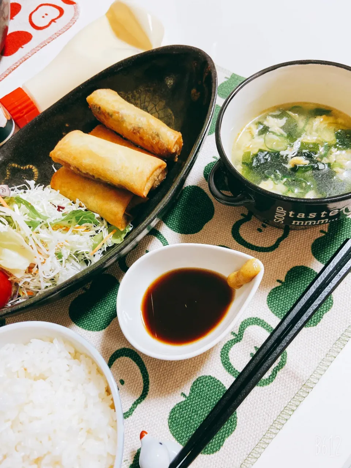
Next: overall length of the spring roll at 109,163. Reply in plain English.
around 8.6 cm
How wide is the white dipping dish at 166,265, for grasping purposes? Reply in plain English.
It measures about 7.7 cm.
Set the gripper width for the spring roll at 109,163: how wide is it? Reply in plain English.
Close to 3.1 cm.
Hey, how wide's the dipping sauce at 185,304? Reply in plain English.
I'd say 5.2 cm.
